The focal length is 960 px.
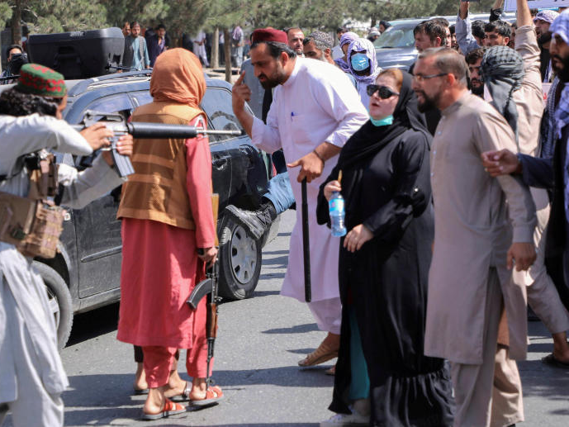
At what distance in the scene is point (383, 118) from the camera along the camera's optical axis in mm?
5120

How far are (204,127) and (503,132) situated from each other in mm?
1843

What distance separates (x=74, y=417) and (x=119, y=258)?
1.67 m

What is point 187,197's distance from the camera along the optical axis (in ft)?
18.5

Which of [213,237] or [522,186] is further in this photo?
[213,237]

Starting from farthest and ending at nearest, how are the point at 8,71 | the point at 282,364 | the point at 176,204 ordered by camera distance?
the point at 8,71, the point at 282,364, the point at 176,204

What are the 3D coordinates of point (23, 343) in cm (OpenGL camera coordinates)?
(-113, -56, -421)

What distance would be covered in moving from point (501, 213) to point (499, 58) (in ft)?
6.16

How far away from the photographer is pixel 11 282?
4.22 meters

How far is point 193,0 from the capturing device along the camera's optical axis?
2545 centimetres

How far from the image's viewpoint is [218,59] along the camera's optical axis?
138 ft

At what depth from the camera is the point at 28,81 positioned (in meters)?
4.33

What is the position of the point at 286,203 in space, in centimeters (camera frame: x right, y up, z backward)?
(2, 9, -867)

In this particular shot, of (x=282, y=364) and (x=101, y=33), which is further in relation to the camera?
(x=101, y=33)

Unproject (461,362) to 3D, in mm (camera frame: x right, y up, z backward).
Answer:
(836, -707, -4541)

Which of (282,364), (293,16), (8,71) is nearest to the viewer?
(282,364)

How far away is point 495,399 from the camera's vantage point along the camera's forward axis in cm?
476

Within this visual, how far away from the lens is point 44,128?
4124 mm

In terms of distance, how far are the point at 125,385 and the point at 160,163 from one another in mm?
1599

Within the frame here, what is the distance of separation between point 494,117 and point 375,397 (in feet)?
5.19

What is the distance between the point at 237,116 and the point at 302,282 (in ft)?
3.98

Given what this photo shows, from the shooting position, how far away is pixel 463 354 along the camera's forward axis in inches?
178
